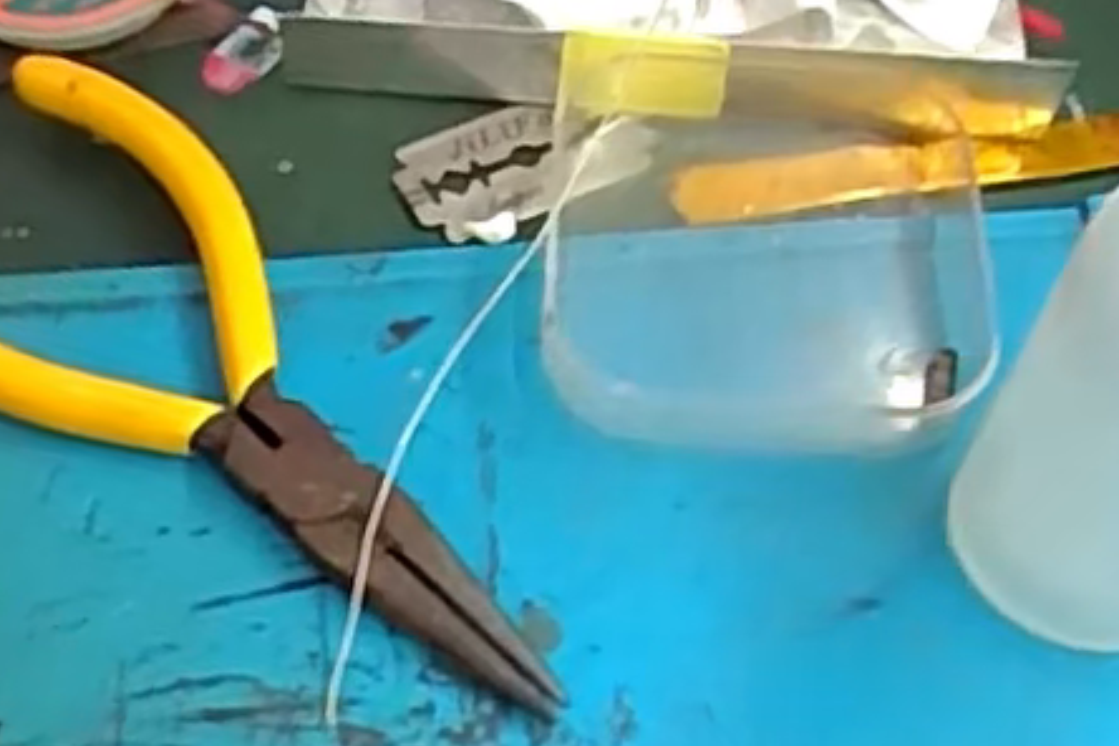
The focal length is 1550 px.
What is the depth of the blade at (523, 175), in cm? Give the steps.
Edges: (410, 219), (648, 127)
True span ≈ 4.1 cm
Span in the image = √((648 − 410)² + (219 − 127)²) = 255 px
Depth = focal length × true span / span in the image = 1550 × 4.1 / 255 = 24.9 cm
